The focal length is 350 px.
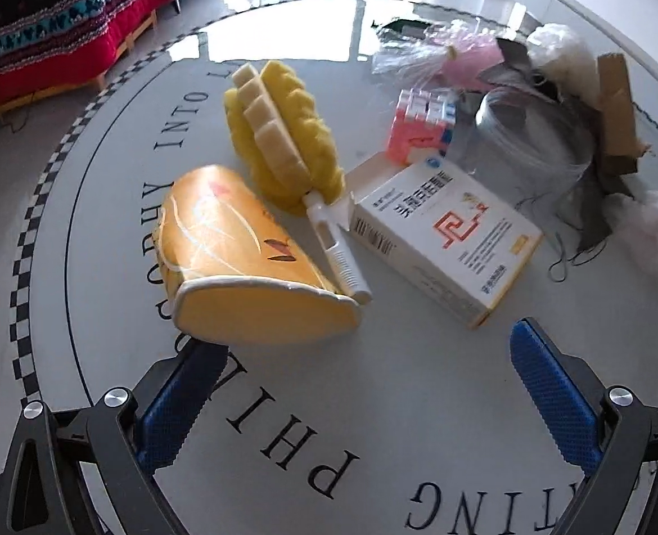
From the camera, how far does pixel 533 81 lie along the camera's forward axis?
0.637 feet

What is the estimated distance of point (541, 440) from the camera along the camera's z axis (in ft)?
0.428

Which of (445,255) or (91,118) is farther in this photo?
(91,118)

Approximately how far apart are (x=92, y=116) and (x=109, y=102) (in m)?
0.023

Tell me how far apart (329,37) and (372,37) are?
5.1cm

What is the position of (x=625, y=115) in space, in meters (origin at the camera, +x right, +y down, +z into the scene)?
(0.220, -0.111, 0.171)

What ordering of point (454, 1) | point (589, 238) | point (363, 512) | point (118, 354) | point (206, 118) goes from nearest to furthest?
point (363, 512)
point (118, 354)
point (589, 238)
point (206, 118)
point (454, 1)

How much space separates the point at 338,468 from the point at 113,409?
3.77 inches

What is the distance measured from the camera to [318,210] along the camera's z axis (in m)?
0.164

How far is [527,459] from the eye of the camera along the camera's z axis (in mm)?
126

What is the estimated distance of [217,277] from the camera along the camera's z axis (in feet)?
0.282

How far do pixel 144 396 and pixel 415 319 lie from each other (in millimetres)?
126

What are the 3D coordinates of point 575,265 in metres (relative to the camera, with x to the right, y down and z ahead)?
(0.157, 0.002, 0.183)

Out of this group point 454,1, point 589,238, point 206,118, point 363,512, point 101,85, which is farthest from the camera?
point 454,1

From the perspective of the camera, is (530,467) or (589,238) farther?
(589,238)

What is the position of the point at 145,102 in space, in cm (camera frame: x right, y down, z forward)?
(-16.6, -13.8, 25.1)

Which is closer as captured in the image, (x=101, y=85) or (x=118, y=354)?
(x=118, y=354)

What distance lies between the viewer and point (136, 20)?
1049 mm

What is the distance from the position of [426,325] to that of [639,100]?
4.798 feet

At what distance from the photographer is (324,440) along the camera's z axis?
134 millimetres

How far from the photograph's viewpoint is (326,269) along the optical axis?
0.176 metres

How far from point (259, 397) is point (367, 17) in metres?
0.452

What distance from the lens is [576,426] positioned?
61 millimetres
